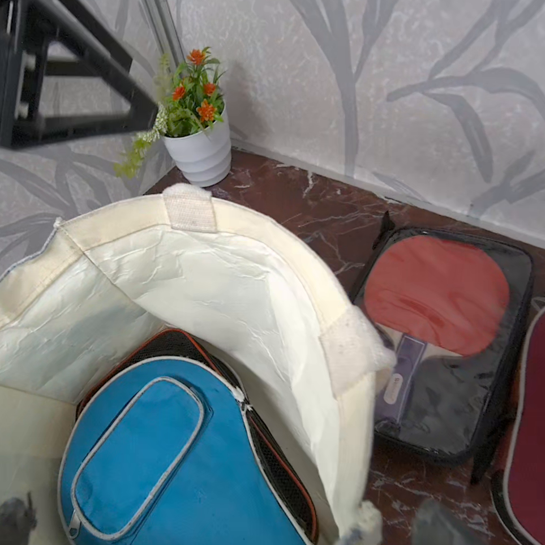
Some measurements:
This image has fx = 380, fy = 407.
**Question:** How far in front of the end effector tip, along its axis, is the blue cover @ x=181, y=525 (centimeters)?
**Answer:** Approx. 15 centimeters.

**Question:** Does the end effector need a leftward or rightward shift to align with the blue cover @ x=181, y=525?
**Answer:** Pretty sure it's left.

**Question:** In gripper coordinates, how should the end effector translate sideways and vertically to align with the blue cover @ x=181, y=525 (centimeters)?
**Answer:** Move 3 centimeters to the left and 22 centimeters down.

